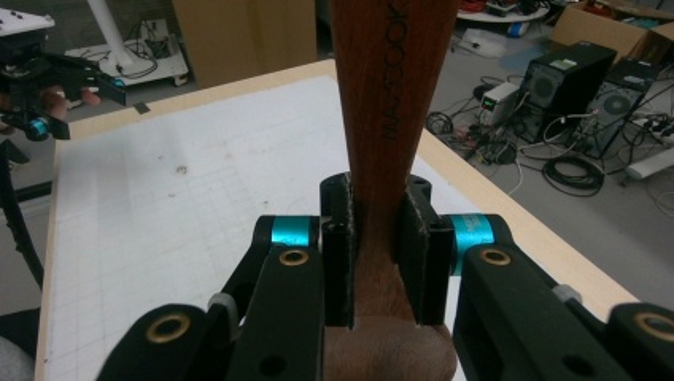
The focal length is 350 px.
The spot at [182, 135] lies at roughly 59 cm from the camera.
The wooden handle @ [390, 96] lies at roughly 7 cm from the camera.
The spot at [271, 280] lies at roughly 6 cm from the camera.
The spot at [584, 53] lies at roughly 158 cm from the camera.
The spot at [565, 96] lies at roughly 153 cm from the camera.
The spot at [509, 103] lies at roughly 174 cm from the camera.
